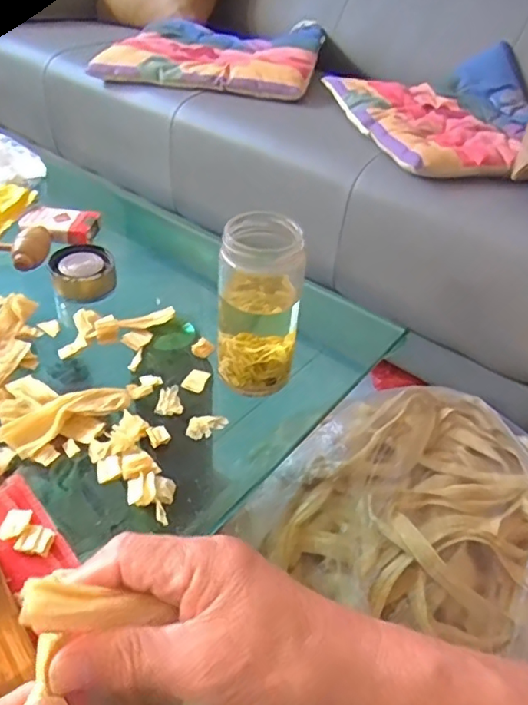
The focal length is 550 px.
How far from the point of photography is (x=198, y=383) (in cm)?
50.9

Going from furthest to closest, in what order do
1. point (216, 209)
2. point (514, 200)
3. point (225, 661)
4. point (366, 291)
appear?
point (216, 209) → point (366, 291) → point (514, 200) → point (225, 661)

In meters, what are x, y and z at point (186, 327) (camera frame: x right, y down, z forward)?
(-0.081, -0.026, 0.576)

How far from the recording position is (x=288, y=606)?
0.773 ft

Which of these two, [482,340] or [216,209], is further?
[216,209]

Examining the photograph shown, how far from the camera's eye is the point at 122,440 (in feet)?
1.451

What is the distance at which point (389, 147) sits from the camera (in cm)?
87.9

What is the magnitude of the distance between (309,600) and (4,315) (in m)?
0.439

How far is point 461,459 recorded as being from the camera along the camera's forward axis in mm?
800

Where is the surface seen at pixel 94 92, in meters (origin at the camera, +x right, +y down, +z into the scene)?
(-0.359, -0.551, 1.168)

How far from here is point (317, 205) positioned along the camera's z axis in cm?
95.9

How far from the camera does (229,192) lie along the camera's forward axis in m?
1.069

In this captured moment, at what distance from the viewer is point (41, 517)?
39.2cm

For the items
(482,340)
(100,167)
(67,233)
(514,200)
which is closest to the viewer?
(67,233)

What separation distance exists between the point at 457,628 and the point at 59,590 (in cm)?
57.9

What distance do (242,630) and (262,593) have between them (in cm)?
1.7

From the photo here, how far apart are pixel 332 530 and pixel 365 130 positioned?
0.659 metres

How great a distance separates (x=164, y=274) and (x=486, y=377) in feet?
2.635

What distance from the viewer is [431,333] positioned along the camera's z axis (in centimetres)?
94.0

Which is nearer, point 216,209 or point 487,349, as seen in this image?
point 487,349

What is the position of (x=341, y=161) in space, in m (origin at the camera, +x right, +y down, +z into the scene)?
(0.130, -0.319, 0.920)

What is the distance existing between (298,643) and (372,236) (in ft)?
2.490
